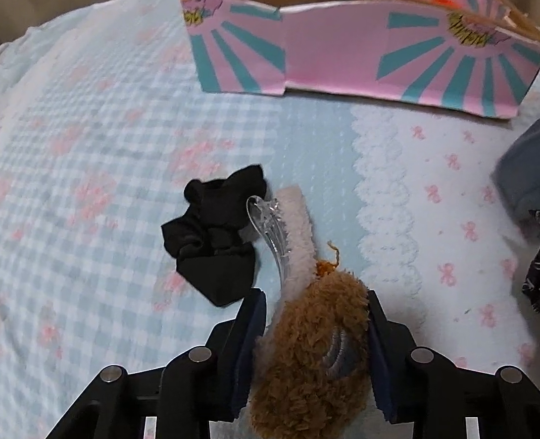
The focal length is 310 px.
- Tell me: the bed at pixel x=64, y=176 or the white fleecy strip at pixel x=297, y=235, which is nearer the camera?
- The white fleecy strip.
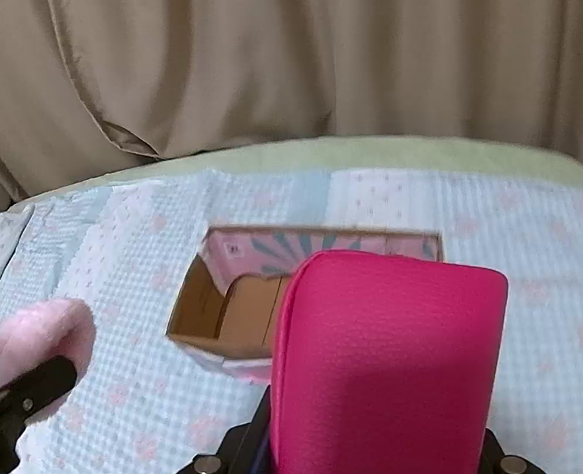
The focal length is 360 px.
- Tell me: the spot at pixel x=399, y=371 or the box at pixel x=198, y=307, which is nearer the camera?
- The spot at pixel x=399, y=371.
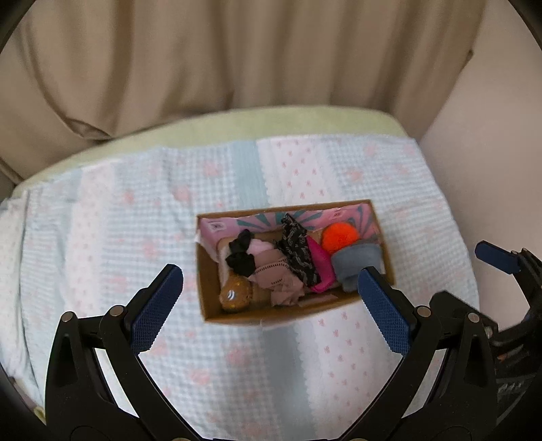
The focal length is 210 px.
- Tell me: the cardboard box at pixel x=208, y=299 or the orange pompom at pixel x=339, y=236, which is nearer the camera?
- The cardboard box.
